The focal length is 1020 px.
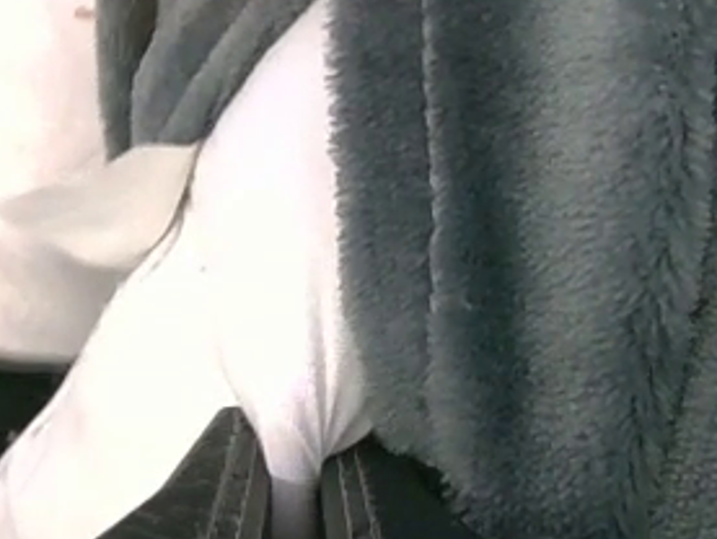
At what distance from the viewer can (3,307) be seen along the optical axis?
16.12 inches

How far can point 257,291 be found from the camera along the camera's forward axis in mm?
127

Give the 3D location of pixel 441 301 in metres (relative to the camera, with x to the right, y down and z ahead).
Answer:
(0.009, 0.004, 0.115)

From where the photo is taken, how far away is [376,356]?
0.12m

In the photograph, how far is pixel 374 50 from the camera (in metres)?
0.13

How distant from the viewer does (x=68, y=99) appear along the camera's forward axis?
391 mm

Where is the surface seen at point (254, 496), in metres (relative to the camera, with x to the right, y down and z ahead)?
(-0.011, 0.024, 0.106)

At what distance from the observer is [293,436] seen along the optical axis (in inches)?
4.68

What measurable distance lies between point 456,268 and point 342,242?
0.01 meters

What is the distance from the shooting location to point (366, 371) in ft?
0.39

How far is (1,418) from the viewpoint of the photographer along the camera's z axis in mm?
283

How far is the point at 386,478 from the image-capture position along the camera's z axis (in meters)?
0.11

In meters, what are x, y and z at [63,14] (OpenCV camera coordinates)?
(-0.114, -0.099, 0.390)
